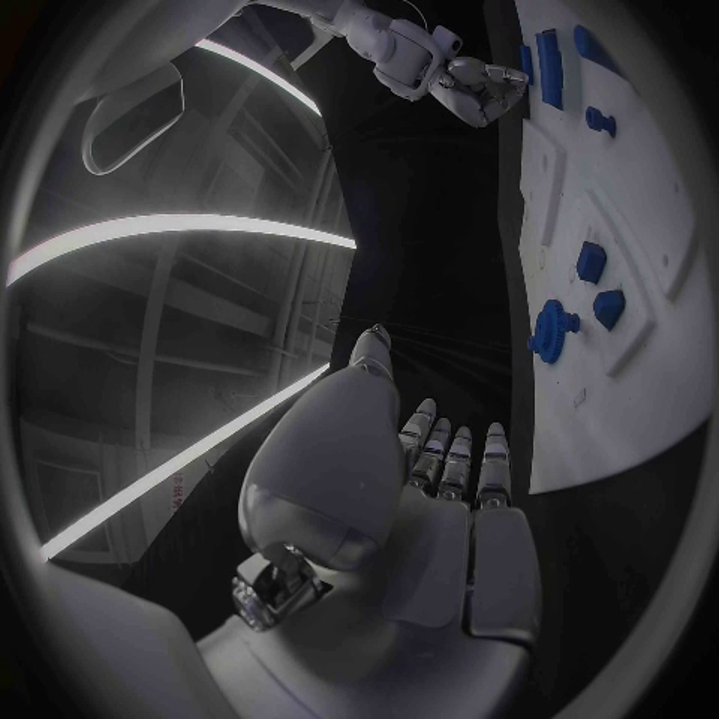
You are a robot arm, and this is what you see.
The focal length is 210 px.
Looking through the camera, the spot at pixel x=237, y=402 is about 2.2 m away.
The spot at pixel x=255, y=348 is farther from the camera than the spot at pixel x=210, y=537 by 1.6 m.
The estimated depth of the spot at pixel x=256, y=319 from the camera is 2.0 m.
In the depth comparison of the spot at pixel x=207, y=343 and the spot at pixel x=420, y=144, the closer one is the spot at pixel x=420, y=144.
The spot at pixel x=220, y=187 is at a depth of 1.6 m.
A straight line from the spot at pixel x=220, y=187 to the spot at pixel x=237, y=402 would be 2.0 m long.
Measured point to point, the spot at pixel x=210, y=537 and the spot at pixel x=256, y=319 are 1.8 m apart.
